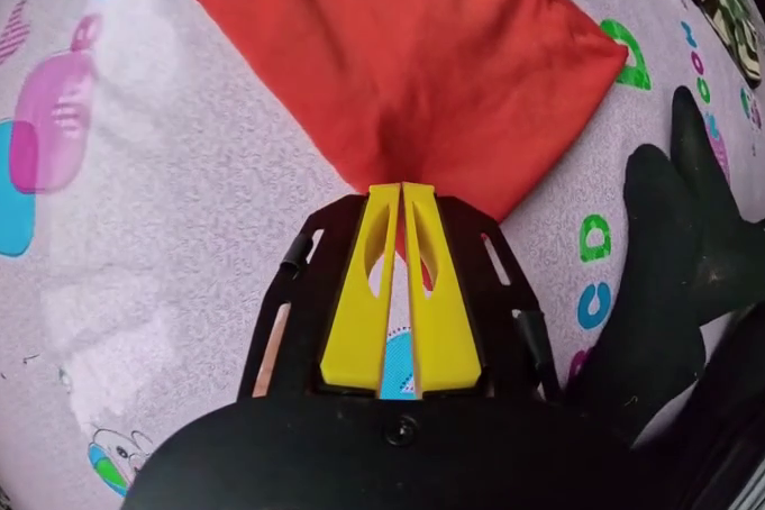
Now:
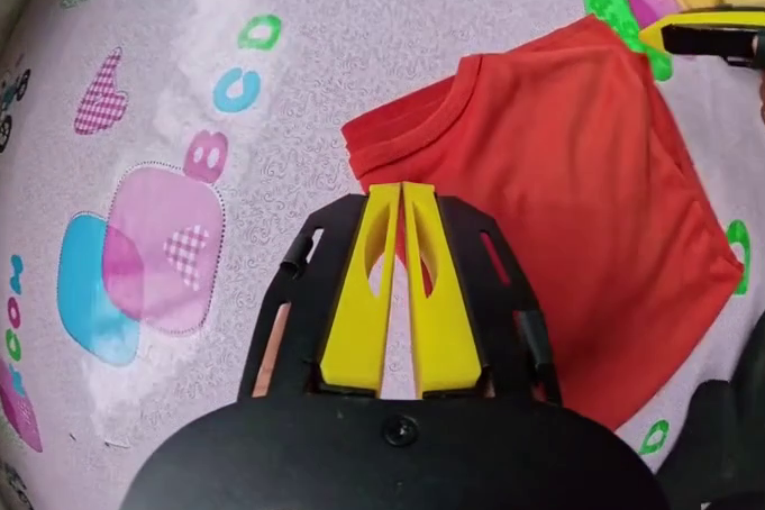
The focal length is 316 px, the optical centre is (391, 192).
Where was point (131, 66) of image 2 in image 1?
[34, 2]
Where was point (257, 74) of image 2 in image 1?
out of view
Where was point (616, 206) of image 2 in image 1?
out of view
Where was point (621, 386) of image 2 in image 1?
[504, 146]
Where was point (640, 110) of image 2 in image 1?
out of view
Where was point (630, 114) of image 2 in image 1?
out of view
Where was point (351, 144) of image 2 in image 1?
out of view
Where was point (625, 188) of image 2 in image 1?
out of view
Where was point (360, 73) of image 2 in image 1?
out of view
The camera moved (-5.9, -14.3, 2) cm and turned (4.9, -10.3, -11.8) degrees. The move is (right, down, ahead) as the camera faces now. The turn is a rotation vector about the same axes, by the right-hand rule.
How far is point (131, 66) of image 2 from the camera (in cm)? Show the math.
Same point in image 1: (34, 2)
Lens distortion: too large to triangulate
Estimated depth ≈ 22.6 cm
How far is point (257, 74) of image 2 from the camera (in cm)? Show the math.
Same point in image 1: out of view, so can't triangulate
Estimated depth ≈ 22.5 cm
